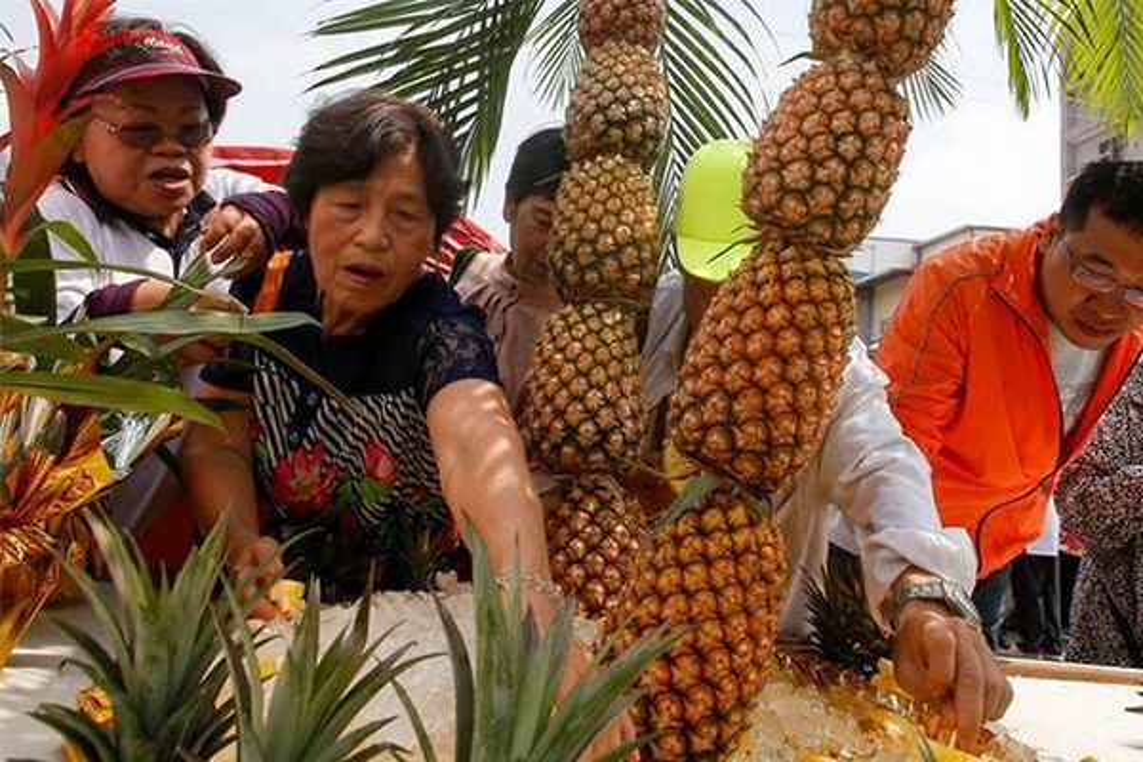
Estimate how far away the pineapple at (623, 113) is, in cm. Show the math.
Edge pixels: (623, 42), (623, 157)
Actual span ≈ 16.3 cm
Span in pixels = 157 − 42 = 115 px
Focal length ≈ 1090 px
Distance from the camera = focal length × actual span ÷ span in pixels = 1090 × 16.3 ÷ 115 = 154.5 cm
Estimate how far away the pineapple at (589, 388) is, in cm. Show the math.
Edge pixels: (582, 303), (582, 472)
Actual span ≈ 21.7 cm
Span in pixels = 472 − 303 = 169 px
Distance from the camera = focal length × actual span ÷ span in pixels = 1090 × 21.7 ÷ 169 = 140.0 cm
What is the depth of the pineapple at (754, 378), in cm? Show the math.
Edge pixels: (805, 241), (724, 476)
Actual span ≈ 24.7 cm
Span in pixels = √((805 − 724)² + (476 − 241)²) = 249 px
Distance from the camera = focal length × actual span ÷ span in pixels = 1090 × 24.7 ÷ 249 = 108.1 cm
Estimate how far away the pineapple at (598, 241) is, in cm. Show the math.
Edge pixels: (605, 156), (605, 303)
Actual span ≈ 19.9 cm
Span in pixels = 303 − 156 = 147 px
Distance from the camera = focal length × actual span ÷ span in pixels = 1090 × 19.9 ÷ 147 = 147.6 cm
